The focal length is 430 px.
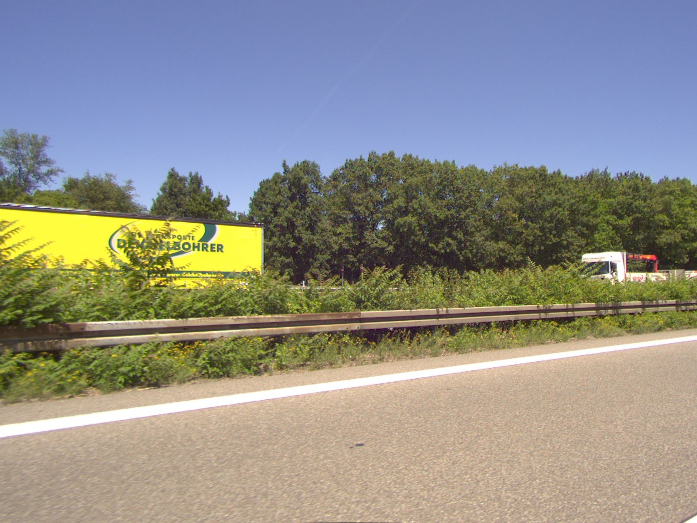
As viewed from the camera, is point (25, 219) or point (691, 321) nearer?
point (691, 321)

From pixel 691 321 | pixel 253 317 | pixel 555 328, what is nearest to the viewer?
pixel 253 317

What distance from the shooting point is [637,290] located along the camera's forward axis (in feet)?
39.5

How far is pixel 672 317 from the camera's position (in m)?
12.3

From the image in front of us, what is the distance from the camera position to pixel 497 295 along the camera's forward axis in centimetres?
961

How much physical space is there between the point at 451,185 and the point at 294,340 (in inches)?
2113

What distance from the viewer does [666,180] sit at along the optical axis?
230 feet

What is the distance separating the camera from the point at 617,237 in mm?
68693

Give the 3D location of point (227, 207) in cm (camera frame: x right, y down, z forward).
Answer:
(-1707, -736, 6076)

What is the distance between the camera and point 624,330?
10.6m

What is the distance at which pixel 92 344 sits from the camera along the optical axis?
5469 mm

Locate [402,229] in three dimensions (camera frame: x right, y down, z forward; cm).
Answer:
(738, -409, 5804)

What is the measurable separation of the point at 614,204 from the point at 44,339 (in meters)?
75.7

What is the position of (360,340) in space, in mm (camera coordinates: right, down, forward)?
(221, 1349, 7635)

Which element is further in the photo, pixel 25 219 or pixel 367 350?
pixel 25 219

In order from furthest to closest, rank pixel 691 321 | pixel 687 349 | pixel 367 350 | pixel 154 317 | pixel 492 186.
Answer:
pixel 492 186, pixel 691 321, pixel 687 349, pixel 367 350, pixel 154 317

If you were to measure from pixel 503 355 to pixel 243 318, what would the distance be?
4244 mm

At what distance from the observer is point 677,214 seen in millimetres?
66445

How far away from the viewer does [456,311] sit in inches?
335

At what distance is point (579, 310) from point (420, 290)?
15.2 ft

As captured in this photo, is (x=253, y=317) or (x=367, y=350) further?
(x=367, y=350)

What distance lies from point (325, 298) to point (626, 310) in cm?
889

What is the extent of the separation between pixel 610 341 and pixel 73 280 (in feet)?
31.9
